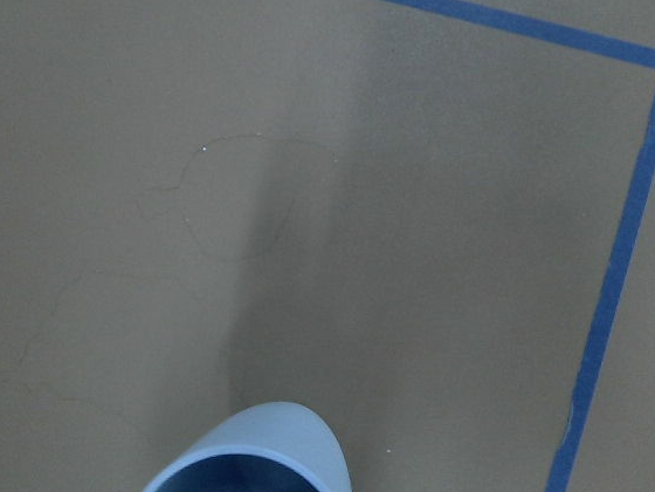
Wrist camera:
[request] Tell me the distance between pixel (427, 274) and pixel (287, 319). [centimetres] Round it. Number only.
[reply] 8
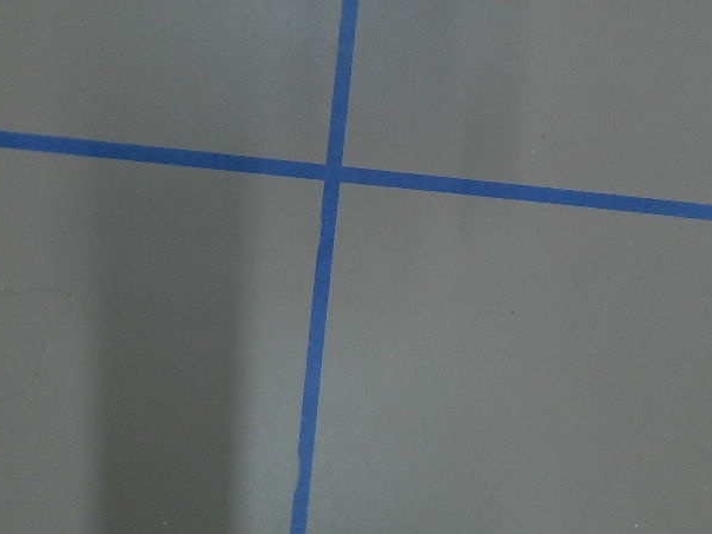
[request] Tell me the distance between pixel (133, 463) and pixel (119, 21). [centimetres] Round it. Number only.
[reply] 28
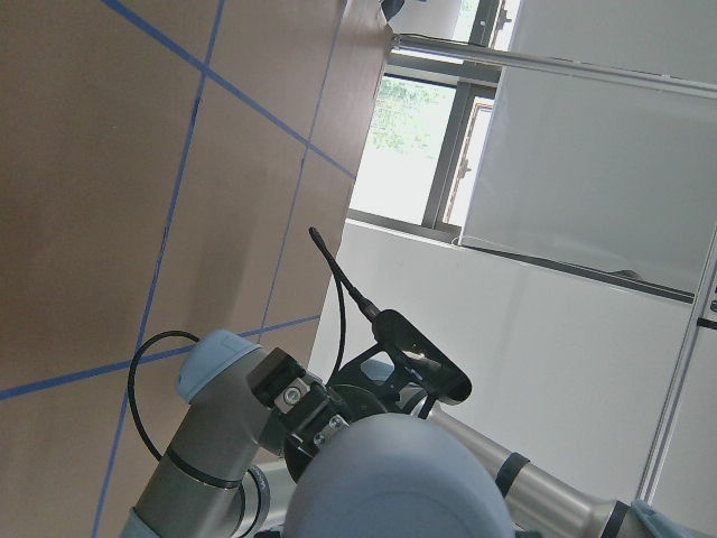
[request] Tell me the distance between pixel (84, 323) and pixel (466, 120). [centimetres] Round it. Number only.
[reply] 256
